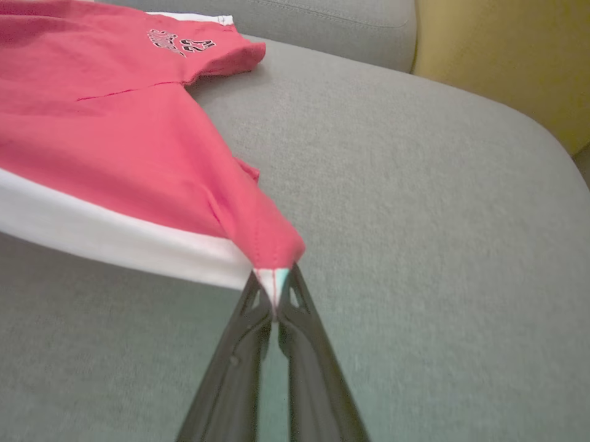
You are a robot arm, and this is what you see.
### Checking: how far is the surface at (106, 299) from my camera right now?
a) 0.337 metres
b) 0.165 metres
b) 0.165 metres

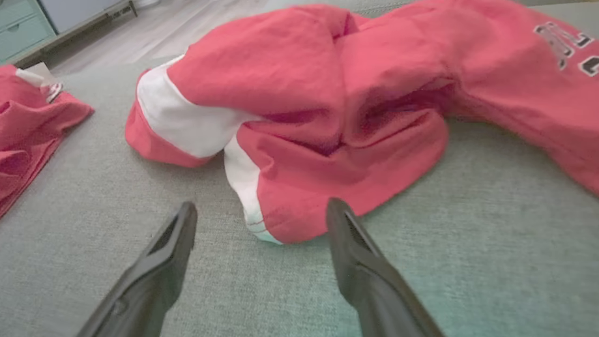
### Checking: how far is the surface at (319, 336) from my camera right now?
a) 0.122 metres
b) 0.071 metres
a) 0.122 metres

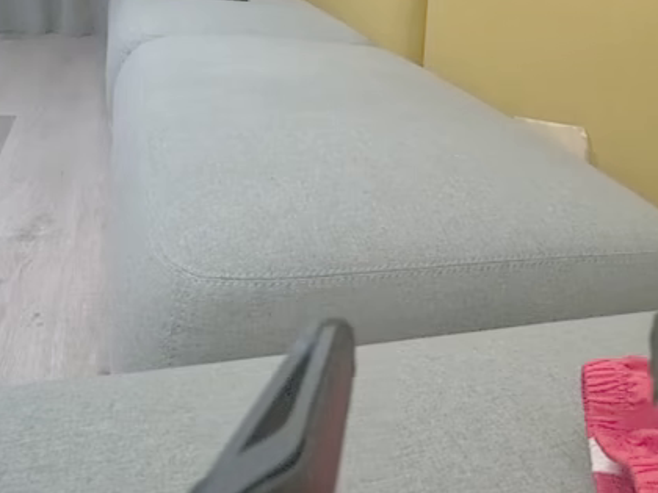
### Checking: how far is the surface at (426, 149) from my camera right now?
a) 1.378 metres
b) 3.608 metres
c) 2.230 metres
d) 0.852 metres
d) 0.852 metres

